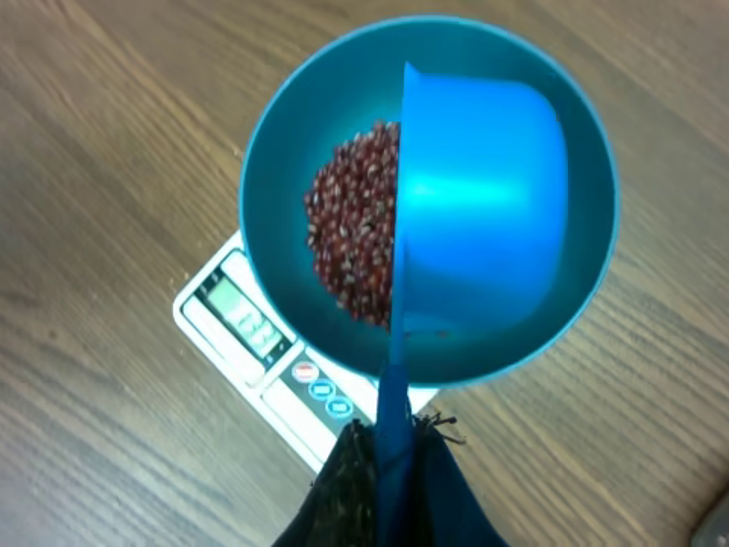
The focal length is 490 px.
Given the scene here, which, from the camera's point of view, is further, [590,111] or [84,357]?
[84,357]

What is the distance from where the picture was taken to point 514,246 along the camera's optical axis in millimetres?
129

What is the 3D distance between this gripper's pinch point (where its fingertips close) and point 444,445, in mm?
16

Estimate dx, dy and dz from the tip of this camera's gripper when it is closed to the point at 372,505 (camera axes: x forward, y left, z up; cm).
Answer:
(-3.1, 0.7, 0.5)

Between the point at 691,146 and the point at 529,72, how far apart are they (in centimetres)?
15.8

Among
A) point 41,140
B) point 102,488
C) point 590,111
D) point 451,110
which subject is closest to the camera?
point 451,110

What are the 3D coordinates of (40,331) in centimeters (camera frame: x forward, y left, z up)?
(33.7, 21.0, -3.8)

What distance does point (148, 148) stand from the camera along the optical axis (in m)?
0.343

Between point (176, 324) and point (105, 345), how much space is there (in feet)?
0.159

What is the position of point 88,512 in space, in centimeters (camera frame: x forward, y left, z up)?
(32.1, 17.1, -14.9)

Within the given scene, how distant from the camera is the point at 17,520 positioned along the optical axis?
325mm

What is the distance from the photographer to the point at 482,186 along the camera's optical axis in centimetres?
12.5

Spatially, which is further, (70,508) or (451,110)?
(70,508)

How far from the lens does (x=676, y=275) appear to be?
29.4cm

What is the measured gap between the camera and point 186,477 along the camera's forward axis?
31.6 centimetres

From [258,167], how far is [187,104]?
14.6 cm

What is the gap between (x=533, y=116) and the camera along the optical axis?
0.133 meters

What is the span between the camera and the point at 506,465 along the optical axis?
0.964 ft

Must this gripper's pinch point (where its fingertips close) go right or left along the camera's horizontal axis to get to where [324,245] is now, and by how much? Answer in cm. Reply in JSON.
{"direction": "left", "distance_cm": 2.9}

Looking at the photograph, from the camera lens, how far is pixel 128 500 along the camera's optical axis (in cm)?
31.8

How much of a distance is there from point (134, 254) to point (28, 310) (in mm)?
79

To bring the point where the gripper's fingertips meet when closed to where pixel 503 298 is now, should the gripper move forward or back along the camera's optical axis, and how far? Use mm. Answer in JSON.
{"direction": "forward", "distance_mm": 42}

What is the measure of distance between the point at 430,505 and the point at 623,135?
31.7 centimetres

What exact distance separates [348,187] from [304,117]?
42mm

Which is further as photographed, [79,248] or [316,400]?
[79,248]

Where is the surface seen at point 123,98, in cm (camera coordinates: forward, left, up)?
(34.9, 16.4, 12.0)

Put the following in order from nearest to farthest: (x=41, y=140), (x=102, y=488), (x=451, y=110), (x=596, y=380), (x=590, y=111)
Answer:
(x=451, y=110) < (x=590, y=111) < (x=596, y=380) < (x=102, y=488) < (x=41, y=140)
